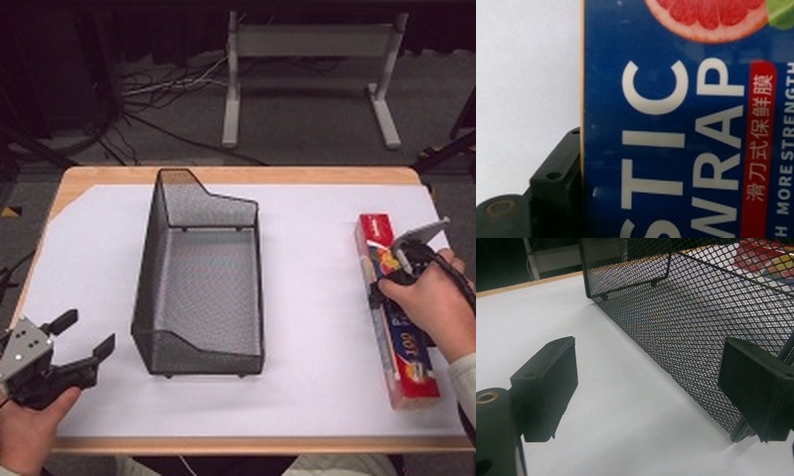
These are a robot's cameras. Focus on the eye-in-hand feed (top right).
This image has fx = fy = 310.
Prompt: Is the gap between the camera and the box at (704,128) smaller than 0.07 meters?
Response: Yes

Prompt: the surface at (712,189) further than 0.025 meters from cam
Response: Yes

Prompt: depth of the surface at (510,66)
(in m) Use a full sentence.
Response: The distance between the lens and the surface at (510,66) is 0.134 meters.

Prompt: Where along the depth axis is the surface at (620,73), counting from the camera? (in m) Use a full sentence.
Response: The camera is separated from the surface at (620,73) by 0.058 meters.

Prompt: Quick one: depth of the surface at (789,109)? (in m) Use a full sentence.
Response: The surface at (789,109) lies at roughly 0.052 meters from the camera.

Prompt: Estimate the camera's range to the surface at (777,184). (in m) Use a full sentence.
Response: The distance from the camera to the surface at (777,184) is 0.058 meters.

